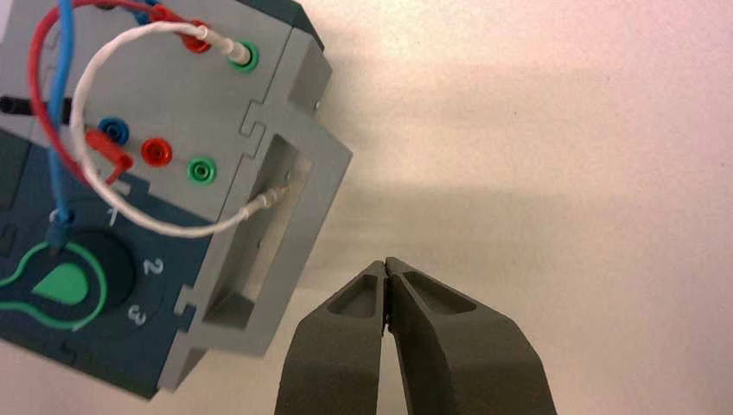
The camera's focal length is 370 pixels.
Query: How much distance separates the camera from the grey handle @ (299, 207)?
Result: 7.0 in
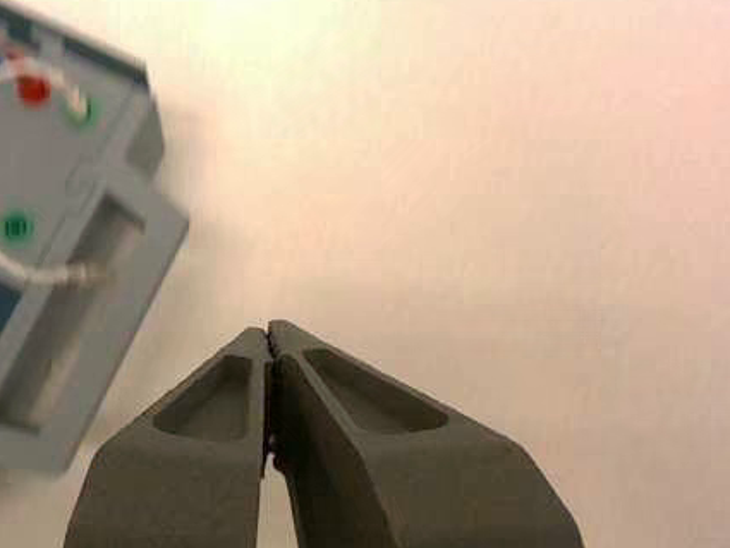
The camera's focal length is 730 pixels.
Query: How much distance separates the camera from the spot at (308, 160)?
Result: 15.4 in
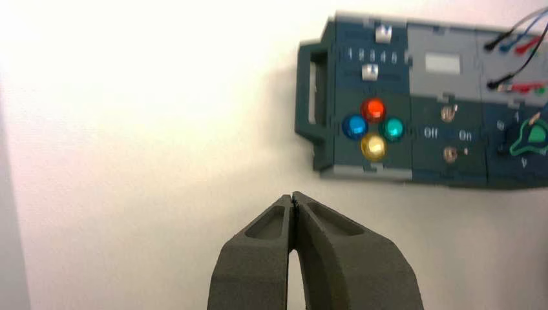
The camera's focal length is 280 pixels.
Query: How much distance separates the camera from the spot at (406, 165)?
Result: 13.5 in
